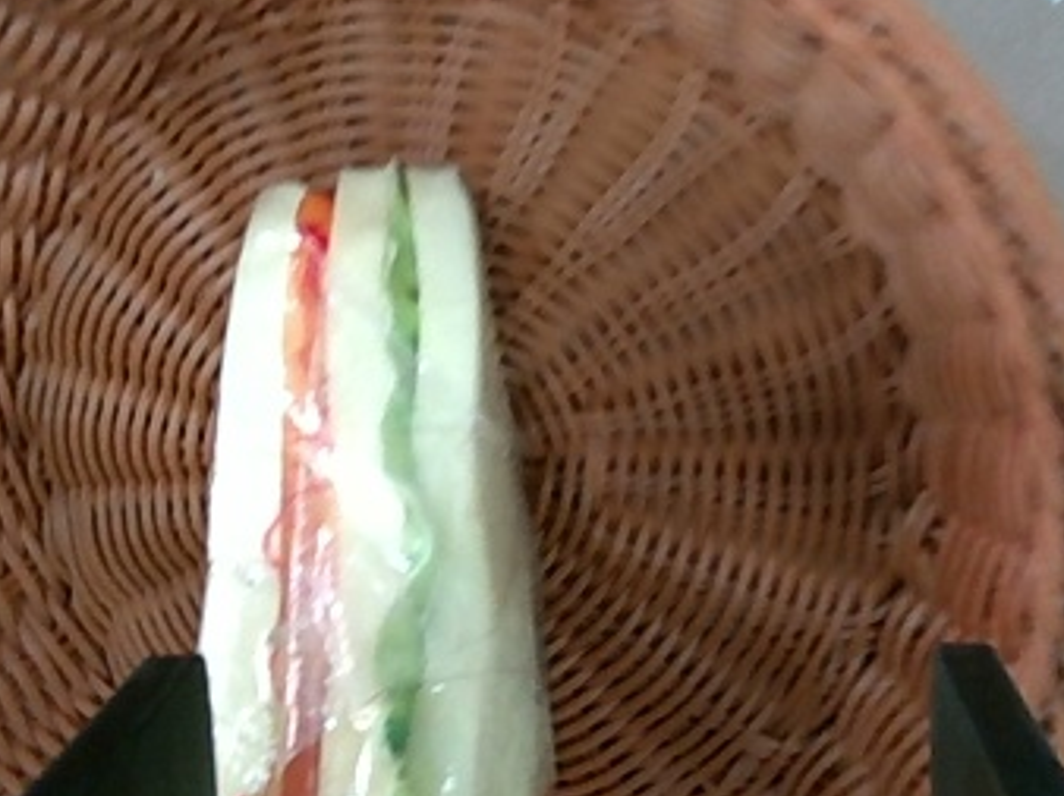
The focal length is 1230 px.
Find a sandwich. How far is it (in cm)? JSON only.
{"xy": [369, 643], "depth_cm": 20.3}
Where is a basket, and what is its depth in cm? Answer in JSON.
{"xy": [804, 344], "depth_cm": 27.3}
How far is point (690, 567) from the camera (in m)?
0.282
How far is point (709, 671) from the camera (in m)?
0.284
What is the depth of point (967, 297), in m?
0.231
